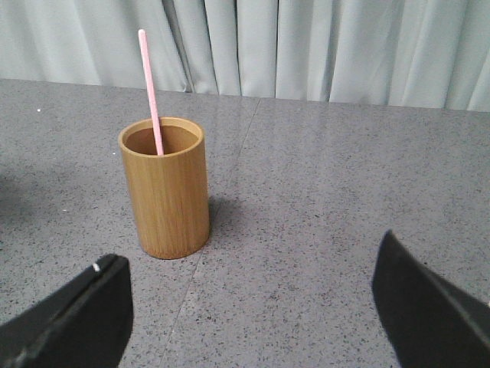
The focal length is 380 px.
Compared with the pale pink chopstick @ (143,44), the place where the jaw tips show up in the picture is lower.
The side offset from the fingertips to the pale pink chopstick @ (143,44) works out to 4 inches to the left.
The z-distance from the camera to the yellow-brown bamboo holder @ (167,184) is 14 inches.
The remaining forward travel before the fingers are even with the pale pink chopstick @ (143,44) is 11 inches.
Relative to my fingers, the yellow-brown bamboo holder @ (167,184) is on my left.
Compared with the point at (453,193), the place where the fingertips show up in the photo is lower.
